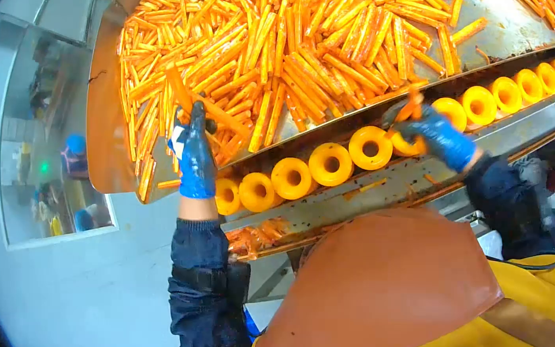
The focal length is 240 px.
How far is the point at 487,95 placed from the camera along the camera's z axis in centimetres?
34.1

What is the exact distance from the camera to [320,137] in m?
0.628

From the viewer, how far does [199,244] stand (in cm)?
33.2

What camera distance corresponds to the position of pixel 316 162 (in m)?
0.483

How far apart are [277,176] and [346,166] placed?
14.4 centimetres

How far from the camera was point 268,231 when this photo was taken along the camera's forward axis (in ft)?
2.309

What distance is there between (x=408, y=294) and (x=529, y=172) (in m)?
1.392

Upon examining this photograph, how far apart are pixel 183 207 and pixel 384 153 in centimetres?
37.3

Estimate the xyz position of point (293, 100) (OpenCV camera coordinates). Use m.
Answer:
(0.028, -0.137, 0.444)

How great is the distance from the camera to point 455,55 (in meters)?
0.329

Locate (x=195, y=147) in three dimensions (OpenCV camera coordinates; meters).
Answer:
(-0.120, -0.035, 0.335)

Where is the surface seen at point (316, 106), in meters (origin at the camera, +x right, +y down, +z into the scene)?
(0.068, -0.120, 0.425)

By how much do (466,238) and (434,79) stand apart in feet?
1.022

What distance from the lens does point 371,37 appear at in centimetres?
36.9

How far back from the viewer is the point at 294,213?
2.267ft

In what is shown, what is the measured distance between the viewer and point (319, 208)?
0.674 meters

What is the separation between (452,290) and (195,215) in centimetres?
33.2
